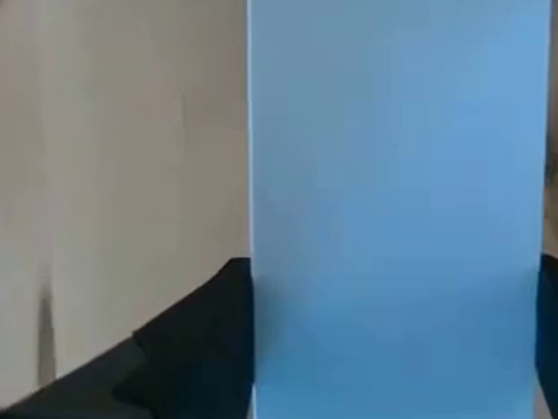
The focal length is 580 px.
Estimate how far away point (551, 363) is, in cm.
9.2
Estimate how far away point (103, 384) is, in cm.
6.0
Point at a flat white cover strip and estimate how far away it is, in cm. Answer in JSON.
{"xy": [397, 194], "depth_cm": 9.2}
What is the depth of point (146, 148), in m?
0.155
